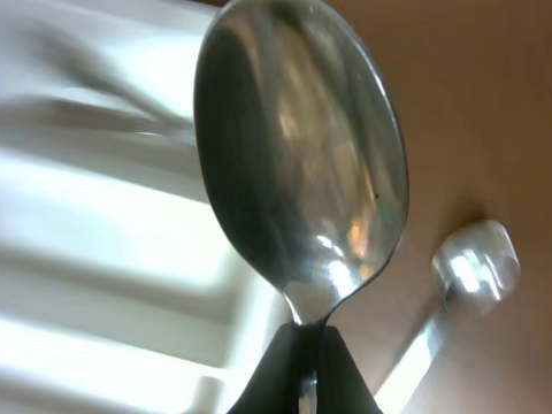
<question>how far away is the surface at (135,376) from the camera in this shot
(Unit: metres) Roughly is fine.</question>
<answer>Around 0.29 m.</answer>
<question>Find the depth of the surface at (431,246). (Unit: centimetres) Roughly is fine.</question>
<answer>Roughly 27 cm from the viewpoint.</answer>
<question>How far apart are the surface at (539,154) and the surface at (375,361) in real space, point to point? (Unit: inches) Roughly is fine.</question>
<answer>My estimate is 8 in.</answer>
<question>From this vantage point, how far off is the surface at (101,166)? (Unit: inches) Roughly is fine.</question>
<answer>Its depth is about 10 in.</answer>
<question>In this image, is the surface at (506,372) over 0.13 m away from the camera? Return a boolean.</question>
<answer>true</answer>
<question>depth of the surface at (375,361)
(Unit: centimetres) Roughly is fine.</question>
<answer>28 cm, roughly.</answer>
